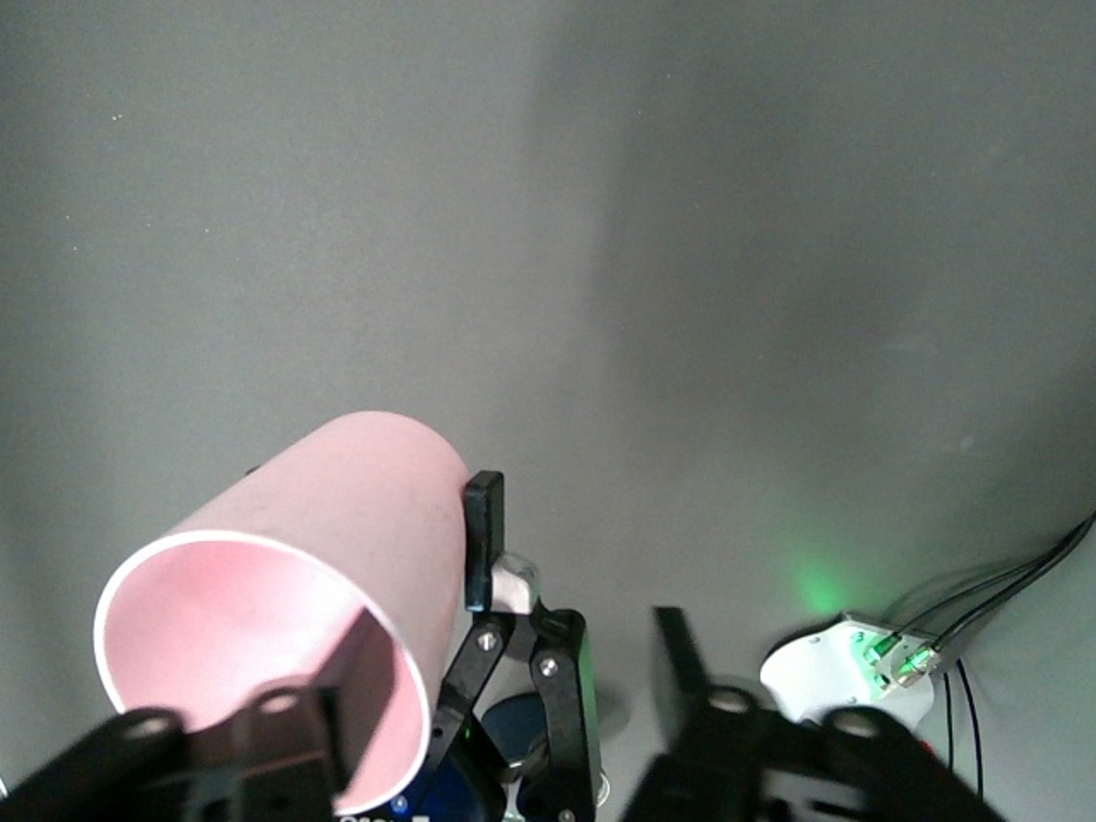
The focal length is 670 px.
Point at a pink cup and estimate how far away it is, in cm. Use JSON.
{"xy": [345, 526], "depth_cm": 15.4}
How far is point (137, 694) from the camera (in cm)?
17.0
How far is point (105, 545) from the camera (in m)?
0.61
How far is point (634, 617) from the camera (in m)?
0.73
